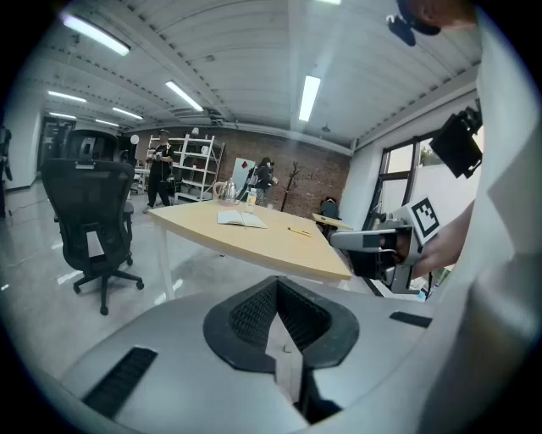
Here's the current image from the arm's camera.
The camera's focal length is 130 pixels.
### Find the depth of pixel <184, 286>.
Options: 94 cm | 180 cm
94 cm

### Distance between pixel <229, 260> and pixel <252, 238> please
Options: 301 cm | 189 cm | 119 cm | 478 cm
119 cm

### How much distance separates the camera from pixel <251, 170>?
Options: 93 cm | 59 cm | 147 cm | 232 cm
232 cm

